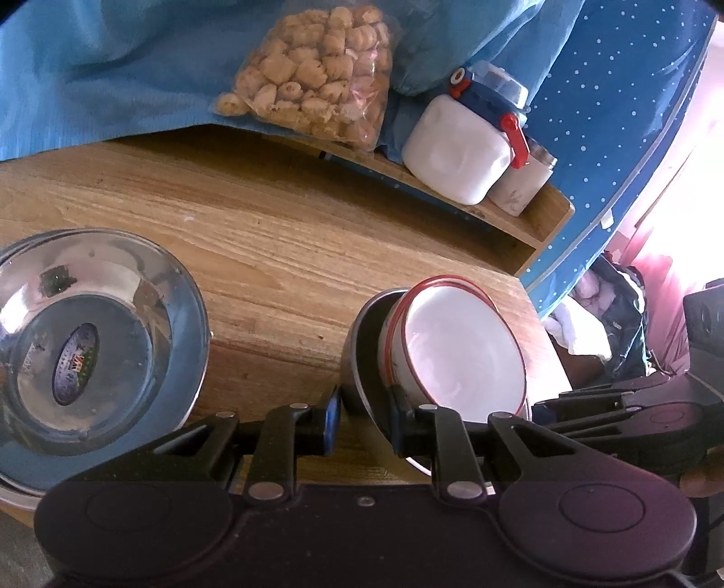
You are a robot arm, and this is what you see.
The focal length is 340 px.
**Question:** Give me the range from the camera to the white bowls located at (462, 347).
**Answer:** 17.9 centimeters.

**Question:** Please report the distance between the lens and the red clip located at (516, 142).
**Answer:** 28.7 centimeters.

**Question:** Looking at this photo, would you say the small white jar located at (520, 181) is nearer to the camera than the spot at (207, 97)?
**Answer:** No.

**Question:** Is the raised wooden shelf located at (539, 217) farther from the camera than the spot at (483, 362), or is it the other way around?
**Answer:** The raised wooden shelf located at (539, 217).

**Question:** farther from camera: the spot at (246, 120) than the spot at (371, 429)?
**Answer:** Yes.

**Question:** What distance separates the white bowls located at (462, 347) from the spot at (534, 386)?
**Answer:** 17.4 centimeters.

**Question:** how far away is the spot at (197, 165) from the camera in this shot
**Answer:** 29.8 centimeters.

